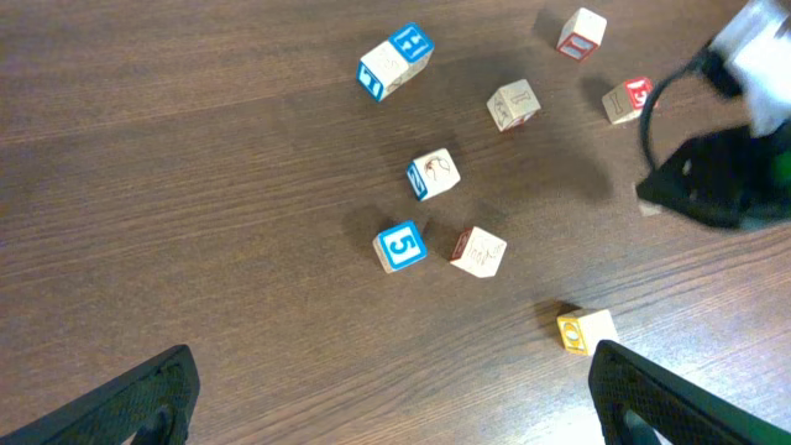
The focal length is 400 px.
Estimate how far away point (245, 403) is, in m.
0.29
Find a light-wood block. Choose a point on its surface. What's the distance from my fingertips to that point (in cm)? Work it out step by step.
Where the fingertips would meet: pixel (393, 365), depth ≈ 9.5 cm
Light-wood block: pixel (586, 325), depth ≈ 32.3 cm
Ahead = object depth − fingertip depth = 32.3 − 9.5 = 22.8 cm
Right of the fingertips ≈ 15.4 cm
Down from the fingertips ≈ 4.9 cm
Distance = √(ahead² + right² + down²) = √(22.8² + 15.4² + 4.9²) = 27.9 cm
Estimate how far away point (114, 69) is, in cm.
32.2
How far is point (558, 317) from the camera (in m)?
0.35
